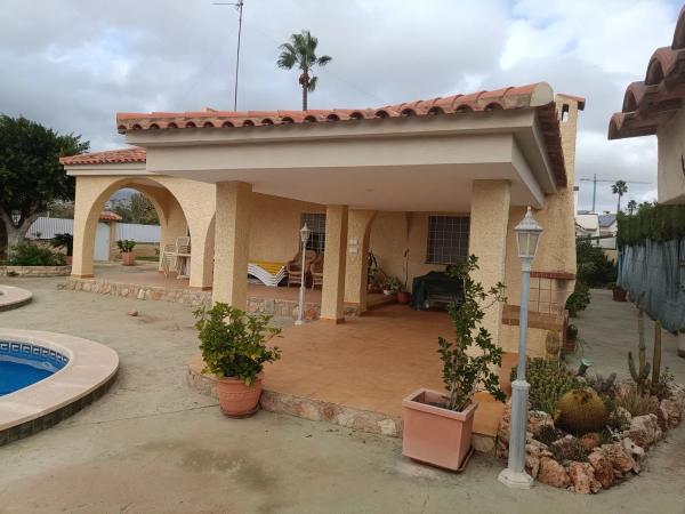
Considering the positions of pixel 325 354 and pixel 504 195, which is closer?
pixel 504 195

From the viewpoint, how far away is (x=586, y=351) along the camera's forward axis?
379 inches

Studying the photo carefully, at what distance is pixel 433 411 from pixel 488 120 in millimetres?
2963

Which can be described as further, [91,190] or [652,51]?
[91,190]

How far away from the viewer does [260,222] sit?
17938 mm

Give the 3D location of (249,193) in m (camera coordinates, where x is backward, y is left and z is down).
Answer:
(-7.75, 1.54, -1.05)

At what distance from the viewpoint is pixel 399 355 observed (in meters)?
8.21

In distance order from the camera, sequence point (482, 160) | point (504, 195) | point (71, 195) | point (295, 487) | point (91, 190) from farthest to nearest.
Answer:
point (71, 195) > point (91, 190) > point (504, 195) > point (482, 160) > point (295, 487)

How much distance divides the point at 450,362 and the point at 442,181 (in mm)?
2714

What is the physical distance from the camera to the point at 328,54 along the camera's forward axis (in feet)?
113

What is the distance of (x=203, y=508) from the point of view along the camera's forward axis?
3.81 m

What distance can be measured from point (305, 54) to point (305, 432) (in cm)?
3342

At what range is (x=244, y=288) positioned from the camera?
7824 mm

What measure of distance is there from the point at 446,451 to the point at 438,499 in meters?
0.55

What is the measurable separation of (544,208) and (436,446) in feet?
23.6

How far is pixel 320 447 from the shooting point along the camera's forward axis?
5.03m

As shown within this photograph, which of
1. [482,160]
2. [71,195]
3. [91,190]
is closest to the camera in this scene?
[482,160]

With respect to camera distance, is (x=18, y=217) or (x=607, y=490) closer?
(x=607, y=490)

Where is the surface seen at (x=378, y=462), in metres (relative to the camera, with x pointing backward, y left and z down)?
(-4.76, -0.37, 2.08)

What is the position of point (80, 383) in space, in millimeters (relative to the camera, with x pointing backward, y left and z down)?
(-6309, 3530, 1700)

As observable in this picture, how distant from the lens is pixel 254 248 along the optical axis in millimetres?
18078

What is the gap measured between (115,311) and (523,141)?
464 inches

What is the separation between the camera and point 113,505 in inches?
149
